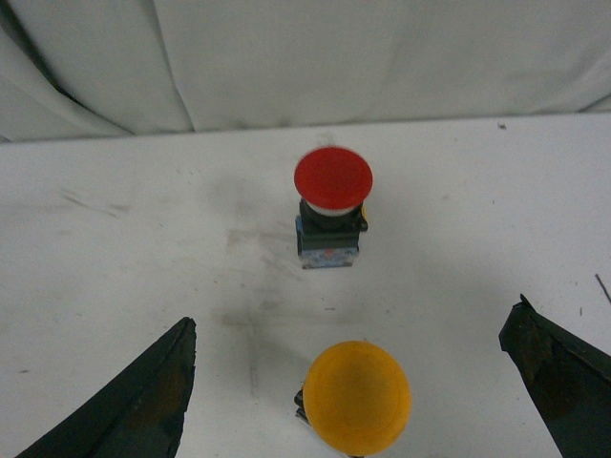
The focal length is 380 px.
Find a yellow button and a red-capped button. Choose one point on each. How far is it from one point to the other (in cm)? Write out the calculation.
Yellow button: at (357, 398), depth ≈ 13.2 cm
Red-capped button: at (334, 178), depth ≈ 18.2 cm
Gap across the image ≈ 8.4 cm
Depth gap = 18.2 - 13.2 = 5.0 cm
Straight-line distance = √(gap across the image² + depth gap²) = √(8.4² + 5.0²) = 9.8 cm
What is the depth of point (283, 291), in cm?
23.4
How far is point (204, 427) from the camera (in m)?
0.195
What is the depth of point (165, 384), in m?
0.087
